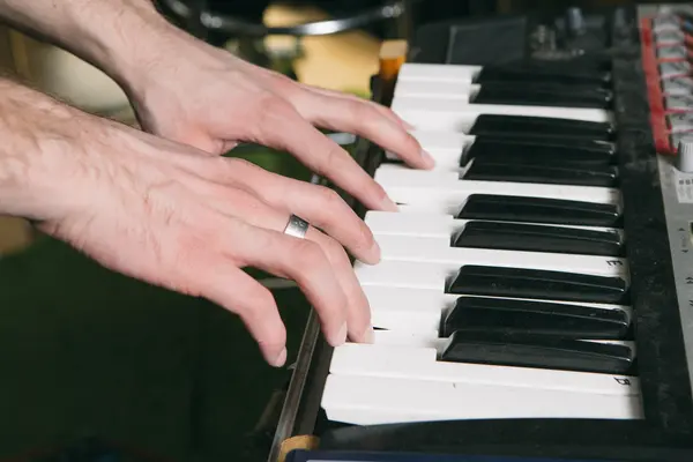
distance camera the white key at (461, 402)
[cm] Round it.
64cm from the camera.
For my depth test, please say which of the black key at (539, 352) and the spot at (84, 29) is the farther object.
the spot at (84, 29)
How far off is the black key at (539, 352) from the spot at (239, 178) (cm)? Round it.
Around 17cm, point to point.
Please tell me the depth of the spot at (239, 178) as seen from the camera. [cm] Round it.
The spot at (239, 178) sits about 70cm away.
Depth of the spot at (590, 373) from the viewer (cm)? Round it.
Depth: 65cm.
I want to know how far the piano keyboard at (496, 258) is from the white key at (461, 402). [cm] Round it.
Looks like 11cm.
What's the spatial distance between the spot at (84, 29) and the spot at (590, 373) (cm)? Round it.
That's roughly 36cm.
